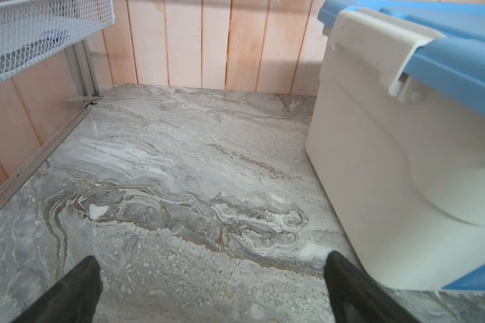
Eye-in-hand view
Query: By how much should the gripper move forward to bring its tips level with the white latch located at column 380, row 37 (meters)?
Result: 0.102 meters
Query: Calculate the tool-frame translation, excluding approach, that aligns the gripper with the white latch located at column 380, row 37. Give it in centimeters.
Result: 11.6 centimeters to the right and 7.4 centimeters up
